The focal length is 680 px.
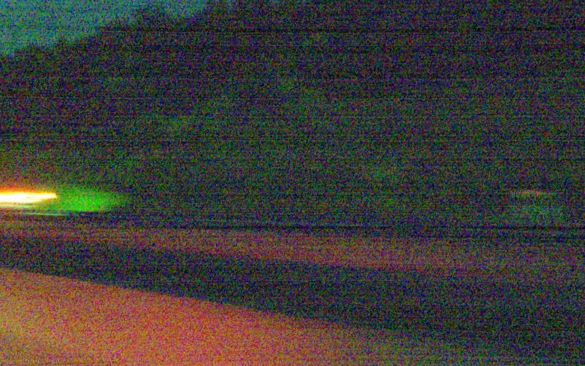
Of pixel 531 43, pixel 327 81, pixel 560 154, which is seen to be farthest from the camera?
pixel 327 81

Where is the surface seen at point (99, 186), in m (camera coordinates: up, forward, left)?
(-0.23, 48.25, 13.48)

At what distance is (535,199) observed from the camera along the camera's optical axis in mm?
24638

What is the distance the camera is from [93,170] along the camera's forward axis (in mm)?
53640

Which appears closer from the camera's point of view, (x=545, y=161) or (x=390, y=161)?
(x=545, y=161)

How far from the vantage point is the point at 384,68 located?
6762 centimetres

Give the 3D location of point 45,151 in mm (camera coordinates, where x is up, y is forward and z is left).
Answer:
(2999, 66092, 23512)

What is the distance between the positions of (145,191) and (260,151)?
8.02 metres

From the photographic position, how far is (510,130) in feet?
101

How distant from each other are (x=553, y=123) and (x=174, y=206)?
19811 millimetres

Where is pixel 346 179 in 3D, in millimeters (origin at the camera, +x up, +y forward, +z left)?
(155, 33028, -2660)

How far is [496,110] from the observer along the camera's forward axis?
3306 cm

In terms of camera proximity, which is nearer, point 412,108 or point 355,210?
point 355,210

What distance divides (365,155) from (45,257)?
27.2 m

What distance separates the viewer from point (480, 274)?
176 inches

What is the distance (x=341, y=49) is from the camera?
240 ft

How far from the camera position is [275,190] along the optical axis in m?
35.2

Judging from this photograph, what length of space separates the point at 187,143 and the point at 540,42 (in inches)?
1192

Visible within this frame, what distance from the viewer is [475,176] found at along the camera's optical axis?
28211mm

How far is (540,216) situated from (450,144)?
11.3m

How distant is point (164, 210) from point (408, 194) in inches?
542

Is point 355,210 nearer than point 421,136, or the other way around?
point 355,210

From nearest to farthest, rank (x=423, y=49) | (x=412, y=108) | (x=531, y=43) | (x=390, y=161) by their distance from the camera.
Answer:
(x=390, y=161) → (x=412, y=108) → (x=531, y=43) → (x=423, y=49)
